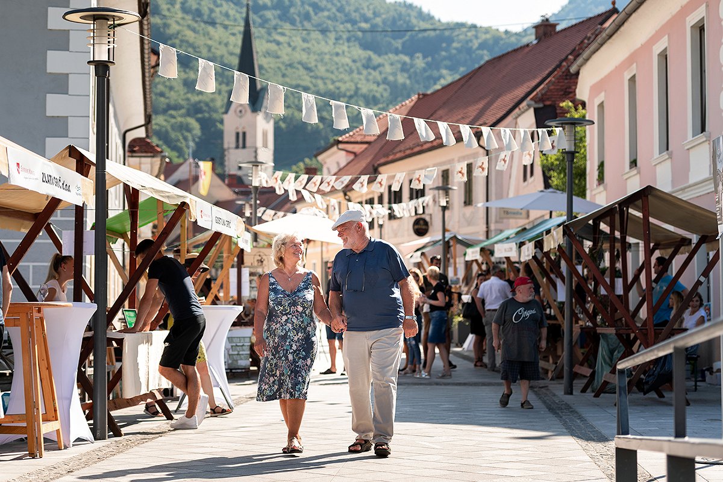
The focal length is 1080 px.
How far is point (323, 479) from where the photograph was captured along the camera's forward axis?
7.26 meters

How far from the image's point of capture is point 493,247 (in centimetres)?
2603

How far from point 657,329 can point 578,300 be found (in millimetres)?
1545

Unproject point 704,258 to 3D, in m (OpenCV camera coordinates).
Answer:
(5.47, 0.27, 17.19)

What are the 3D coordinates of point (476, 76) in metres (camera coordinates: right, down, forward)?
(5.27, -7.50, 49.28)

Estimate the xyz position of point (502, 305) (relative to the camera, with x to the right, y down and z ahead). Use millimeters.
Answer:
(1636, 753, 12547)

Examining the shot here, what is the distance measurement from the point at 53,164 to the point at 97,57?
1.55m

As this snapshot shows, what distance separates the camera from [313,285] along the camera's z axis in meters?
8.76

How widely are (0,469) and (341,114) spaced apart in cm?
739

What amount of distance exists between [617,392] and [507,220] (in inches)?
1330

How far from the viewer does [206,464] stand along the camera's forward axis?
7953 mm

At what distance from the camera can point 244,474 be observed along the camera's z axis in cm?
746

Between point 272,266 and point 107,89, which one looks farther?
point 272,266

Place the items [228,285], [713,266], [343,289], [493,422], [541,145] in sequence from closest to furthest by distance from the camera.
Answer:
[343,289] → [493,422] → [713,266] → [541,145] → [228,285]

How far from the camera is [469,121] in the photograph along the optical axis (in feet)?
140

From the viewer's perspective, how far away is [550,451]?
866cm

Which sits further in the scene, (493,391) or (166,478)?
(493,391)

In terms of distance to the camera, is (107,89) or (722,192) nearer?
(722,192)

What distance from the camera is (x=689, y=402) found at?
12.6m

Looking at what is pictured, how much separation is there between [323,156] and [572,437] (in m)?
61.8

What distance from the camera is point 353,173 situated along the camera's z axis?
193 feet

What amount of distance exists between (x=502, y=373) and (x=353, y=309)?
4.32 meters

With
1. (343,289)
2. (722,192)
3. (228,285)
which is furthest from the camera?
(228,285)
